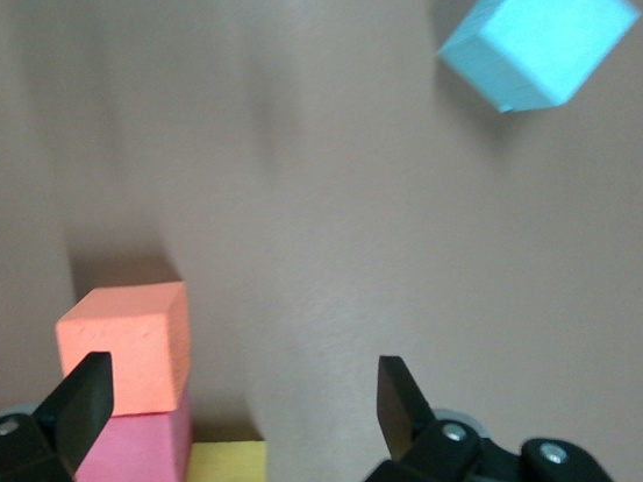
If you walked around to the far side and faced the camera, would the orange block at pixel [137, 323] be on your right or left relative to the blue cube at pixel [548, 20]?
[1] right
[2] left
1

If the orange block at pixel [137, 323] and the blue cube at pixel [548, 20] were swept rightward together in the camera's view, which of the blue cube at pixel [548, 20] or the orange block at pixel [137, 323] would be at the back, liable to be bumped from behind?
[1] the blue cube
[2] the orange block
2

If the photo were read like a map with north at the top, which of the orange block at pixel [137, 323] or the blue cube at pixel [548, 20] would be further south?
[1] the blue cube
[2] the orange block
2

